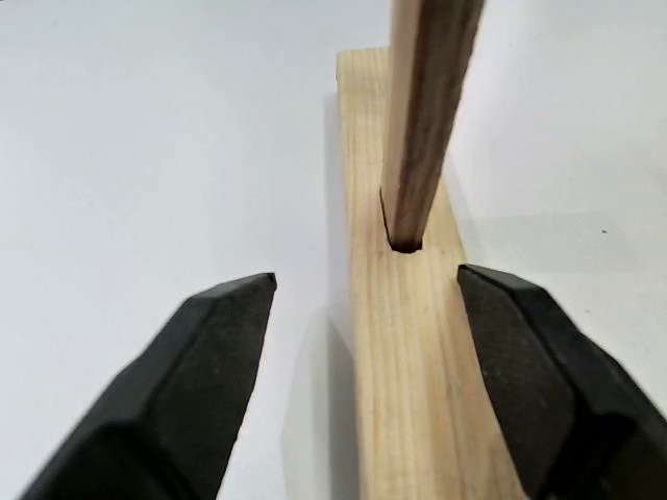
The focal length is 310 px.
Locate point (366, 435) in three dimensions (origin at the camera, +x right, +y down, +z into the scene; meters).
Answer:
(0.005, 0.044, 0.083)

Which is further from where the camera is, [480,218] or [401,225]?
[480,218]

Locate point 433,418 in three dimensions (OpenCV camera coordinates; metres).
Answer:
(0.022, 0.039, 0.081)

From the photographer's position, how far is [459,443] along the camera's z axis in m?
0.08

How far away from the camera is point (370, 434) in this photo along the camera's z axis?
0.271ft

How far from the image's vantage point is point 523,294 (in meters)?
0.07

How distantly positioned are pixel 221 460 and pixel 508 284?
0.07m

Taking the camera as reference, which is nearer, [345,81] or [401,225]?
[401,225]

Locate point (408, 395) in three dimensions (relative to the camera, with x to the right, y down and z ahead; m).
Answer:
(0.016, 0.034, 0.084)

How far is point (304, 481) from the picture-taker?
0.11 m

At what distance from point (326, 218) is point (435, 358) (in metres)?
0.10

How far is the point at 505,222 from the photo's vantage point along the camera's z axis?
0.16m

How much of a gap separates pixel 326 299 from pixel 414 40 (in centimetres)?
10.5

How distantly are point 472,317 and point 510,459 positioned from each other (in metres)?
0.04

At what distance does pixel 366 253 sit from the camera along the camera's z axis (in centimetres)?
11.2

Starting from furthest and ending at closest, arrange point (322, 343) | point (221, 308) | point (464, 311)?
point (322, 343)
point (464, 311)
point (221, 308)

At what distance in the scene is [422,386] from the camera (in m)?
0.09

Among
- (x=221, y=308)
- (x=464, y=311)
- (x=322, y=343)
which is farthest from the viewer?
(x=322, y=343)

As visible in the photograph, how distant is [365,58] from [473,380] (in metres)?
0.17

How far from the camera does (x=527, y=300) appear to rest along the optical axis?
0.223 ft

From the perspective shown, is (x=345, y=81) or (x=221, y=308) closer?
(x=221, y=308)

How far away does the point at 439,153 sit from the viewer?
8.0 cm

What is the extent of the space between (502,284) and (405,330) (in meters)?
0.03
